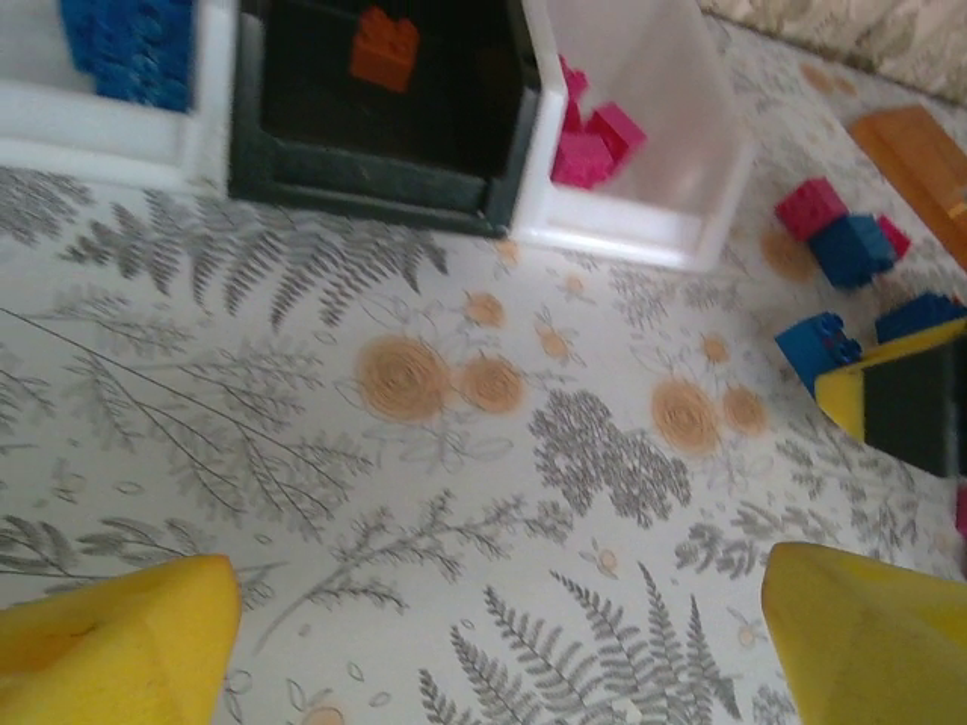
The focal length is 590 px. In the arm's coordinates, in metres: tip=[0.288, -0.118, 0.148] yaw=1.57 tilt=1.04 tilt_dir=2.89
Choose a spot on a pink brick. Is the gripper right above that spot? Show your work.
Pink brick: pixel (609, 121)
Spot straight below the gripper: (353, 650)
Gap right in the image ≈ 0.107 m
Gap up in the image ≈ 0.269 m
Image right, in the arm's axes = (cos(yaw), sin(yaw)) = (cos(1.57), sin(1.57)) = (0.001, 1.000)
Image up, in the arm's axes = (-sin(yaw), cos(yaw)) = (-1.000, 0.001)
Move = gap right · image right + gap up · image up = 0.107 · (0.001, 1.000) + 0.269 · (-1.000, 0.001) = (-0.269, 0.107) m
Goal = tip + move = (0.288, -0.118) + (-0.269, 0.107) = (0.019, -0.011) m
Distance to move = √((-0.269)² + 0.107²) = 0.289 m
Lined up (within 0.02 m)? 0.289 ≥ 0.02, so no
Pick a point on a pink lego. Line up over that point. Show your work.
Pink lego: pixel (813, 204)
Spot straight below the gripper: (353, 650)
Gap right in the image ≈ 0.275 m
Gap up in the image ≈ 0.275 m
Image right, in the arm's axes = (cos(yaw), sin(yaw)) = (cos(1.57), sin(1.57)) = (0.001, 1.000)
Image up, in the arm's axes = (-sin(yaw), cos(yaw)) = (-1.000, 0.001)
Move = gap right · image right + gap up · image up = 0.275 · (0.001, 1.000) + 0.275 · (-1.000, 0.001) = (-0.275, 0.275) m
Goal = tip + move = (0.288, -0.118) + (-0.275, 0.275) = (0.013, 0.157) m
Distance to move = √((-0.275)² + 0.275²) = 0.389 m
Lined up to begin with (within 0.02 m)? 0.389 ≥ 0.02, so no
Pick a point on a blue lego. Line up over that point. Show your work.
Blue lego: pixel (813, 346)
Spot straight below the gripper: (353, 650)
Gap right in the image ≈ 0.227 m
Gap up in the image ≈ 0.151 m
Image right, in the arm's axes = (cos(yaw), sin(yaw)) = (cos(1.57), sin(1.57)) = (0.001, 1.000)
Image up, in the arm's axes = (-sin(yaw), cos(yaw)) = (-1.000, 0.001)
Move = gap right · image right + gap up · image up = 0.227 · (0.001, 1.000) + 0.151 · (-1.000, 0.001) = (-0.151, 0.227) m
Goal = tip + move = (0.288, -0.118) + (-0.151, 0.227) = (0.137, 0.109) m
Distance to move = √((-0.151)² + 0.227²) = 0.273 m
Lined up to begin with (within 0.02 m)? 0.273 ≥ 0.02, so no
